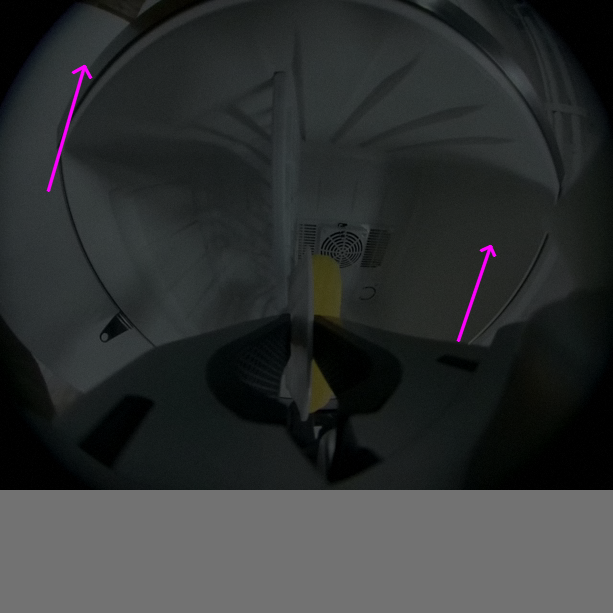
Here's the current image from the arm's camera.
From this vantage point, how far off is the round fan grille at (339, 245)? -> approximately 26.0 cm
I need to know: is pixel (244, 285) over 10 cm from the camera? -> yep
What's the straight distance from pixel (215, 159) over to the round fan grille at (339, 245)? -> approximately 25.7 cm
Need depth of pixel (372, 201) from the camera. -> approximately 22.7 cm
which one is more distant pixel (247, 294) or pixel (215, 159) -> pixel (247, 294)
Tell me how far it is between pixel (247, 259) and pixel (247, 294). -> approximately 10.6 cm
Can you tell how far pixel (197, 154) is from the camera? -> approximately 16.5 cm
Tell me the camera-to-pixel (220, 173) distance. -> approximately 20.1 cm
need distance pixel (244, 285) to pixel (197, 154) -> approximately 27.9 cm
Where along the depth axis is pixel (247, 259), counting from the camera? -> approximately 28.5 cm
